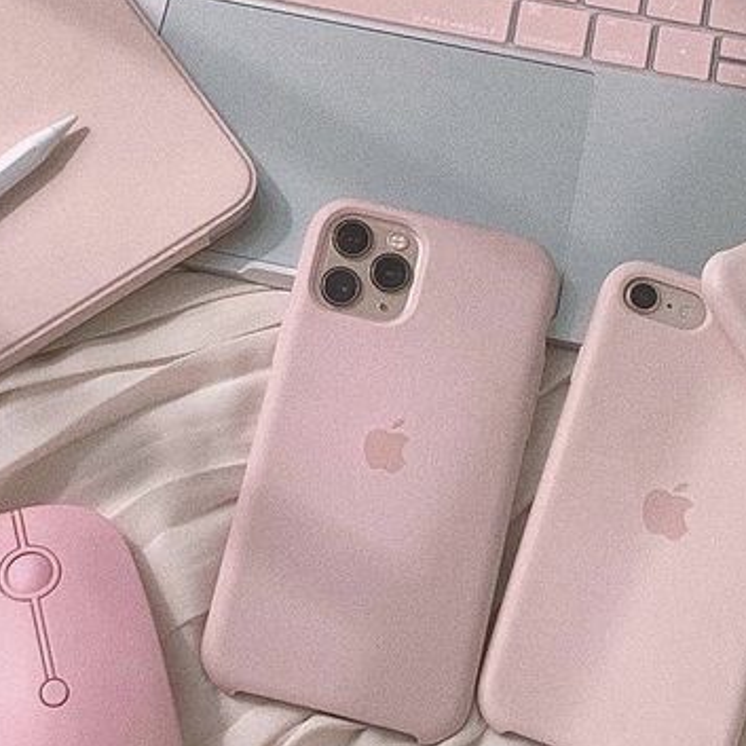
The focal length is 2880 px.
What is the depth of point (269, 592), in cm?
79.7
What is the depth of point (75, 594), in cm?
78.0
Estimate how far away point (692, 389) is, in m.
0.815
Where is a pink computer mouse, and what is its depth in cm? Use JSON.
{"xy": [60, 709], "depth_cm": 76.2}
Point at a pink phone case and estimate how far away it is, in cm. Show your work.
Pixel: (385, 487)
Edges: (318, 706), (461, 225)
Span in pixels = sqrt((461 - 318)**2 + (706 - 225)**2) = 502 px
True span ~ 14.1 cm
Distance = focal length * true span / span in pixels = 2880 * 14.1 / 502 = 80.9 cm
